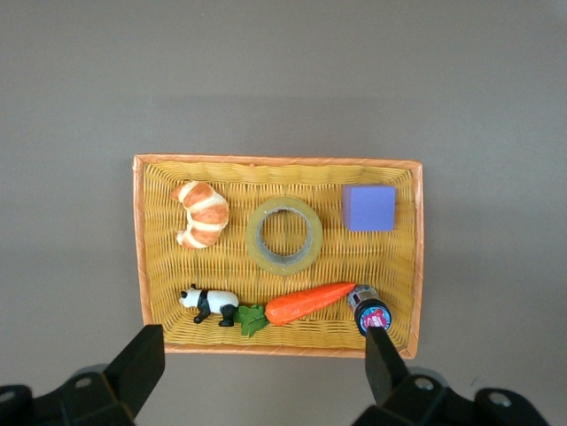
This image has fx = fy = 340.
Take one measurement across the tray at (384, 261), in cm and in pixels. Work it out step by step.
Actual size: about 39.6 cm
Edge pixels: (136, 252), (421, 259)
Apparent size = sqrt((421 - 136)^2 + (259 - 252)^2) = 285 px
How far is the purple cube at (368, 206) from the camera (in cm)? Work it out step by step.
Actual size: about 6.3 cm
Edge pixels: (368, 185), (368, 231)
Apparent size = 231 - 185 = 46 px
Depth = focal length * actual size / apparent size = 340 * 6.3 / 46 = 46.6 cm
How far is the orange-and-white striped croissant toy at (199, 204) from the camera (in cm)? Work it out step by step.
Actual size: about 9.5 cm
Edge pixels: (196, 181), (205, 246)
Apparent size = sqrt((205 - 196)^2 + (246 - 181)^2) = 66 px
Depth = focal length * actual size / apparent size = 340 * 9.5 / 66 = 48.9 cm
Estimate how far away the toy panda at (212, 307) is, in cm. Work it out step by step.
Actual size: about 8.4 cm
Edge pixels: (180, 300), (234, 312)
Apparent size = sqrt((234 - 180)^2 + (312 - 300)^2) = 55 px
Depth = focal length * actual size / apparent size = 340 * 8.4 / 55 = 51.9 cm
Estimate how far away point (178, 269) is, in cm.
53.8
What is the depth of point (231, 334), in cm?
51.2
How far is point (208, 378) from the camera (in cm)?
57.1
